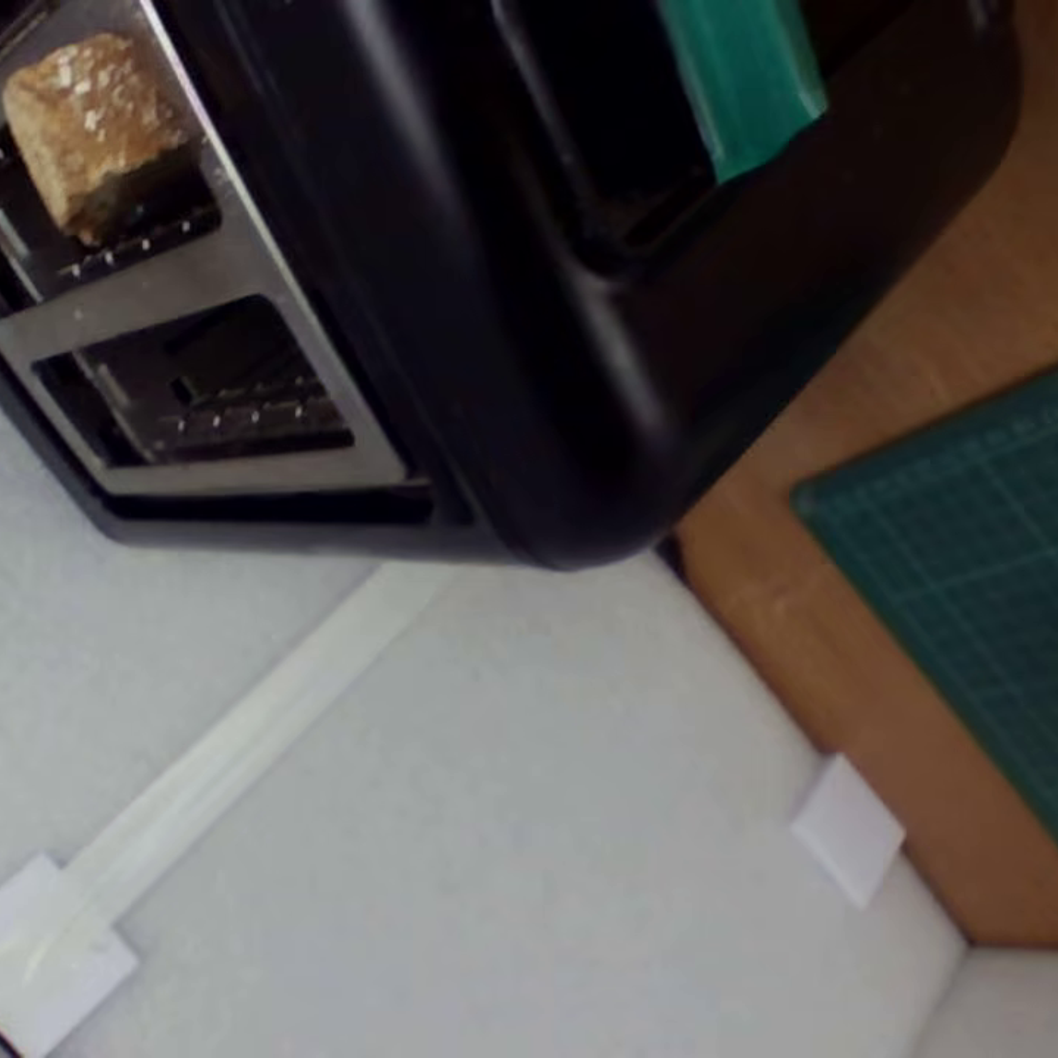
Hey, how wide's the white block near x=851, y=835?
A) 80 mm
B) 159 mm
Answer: A
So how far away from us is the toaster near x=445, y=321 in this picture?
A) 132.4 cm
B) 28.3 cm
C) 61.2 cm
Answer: B
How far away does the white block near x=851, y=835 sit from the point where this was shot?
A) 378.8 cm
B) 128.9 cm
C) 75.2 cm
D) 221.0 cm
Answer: C
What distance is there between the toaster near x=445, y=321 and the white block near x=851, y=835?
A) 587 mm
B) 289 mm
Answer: A
